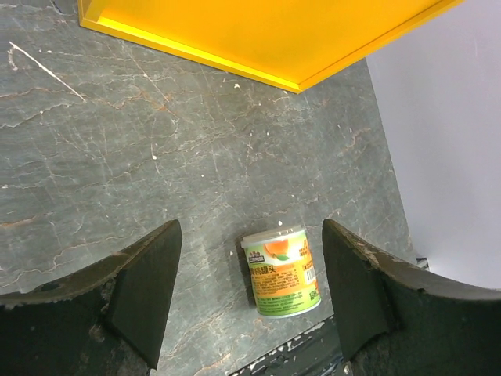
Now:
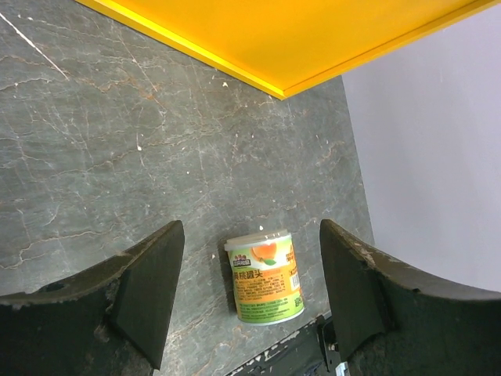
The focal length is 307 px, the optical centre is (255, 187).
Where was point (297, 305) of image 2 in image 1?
[313, 298]
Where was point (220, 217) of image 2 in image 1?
[237, 215]
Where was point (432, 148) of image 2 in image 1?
[468, 127]
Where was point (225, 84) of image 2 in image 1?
[236, 85]
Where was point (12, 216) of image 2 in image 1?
[45, 228]
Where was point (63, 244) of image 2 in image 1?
[89, 250]
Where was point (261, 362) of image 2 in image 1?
[284, 352]
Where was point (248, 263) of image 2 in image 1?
[262, 259]
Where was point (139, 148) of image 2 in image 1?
[154, 157]
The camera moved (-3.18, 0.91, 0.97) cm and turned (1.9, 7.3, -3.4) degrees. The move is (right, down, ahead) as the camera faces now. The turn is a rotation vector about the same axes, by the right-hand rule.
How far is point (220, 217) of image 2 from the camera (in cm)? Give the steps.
Match in image 1: (237, 215)
Lens distortion: small
Corrected for the turn = (237, 215) rotated by (-1.9, -7.3, 3.4) degrees = (195, 224)
Parallax in x = 195 - 220 = -25 px
Pixels from centre = 195 - 255 = -60 px
Depth = (focal length × move right - pixels from centre × move ahead) / parallax = (307 × (-3.18) - (-60) × 0.97) / (-25) = (-976.26 - (-58.2)) / (-25) = -918.06 / (-25) = 36.7 cm
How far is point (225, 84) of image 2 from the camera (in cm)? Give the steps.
Match in image 1: (236, 85)
Lens distortion: small
Corrected for the turn = (236, 85) rotated by (-1.9, -7.3, 3.4) degrees = (203, 93)
Parallax in x = 203 - 225 = -22 px
Pixels from centre = 203 - 255 = -52 px
Depth = (focal length × move right - pixels from centre × move ahead) / parallax = (307 × (-3.18) - (-52) × 0.97) / (-22) = (-976.26 - (-50.44)) / (-22) = -925.82 / (-22) = 42.1 cm
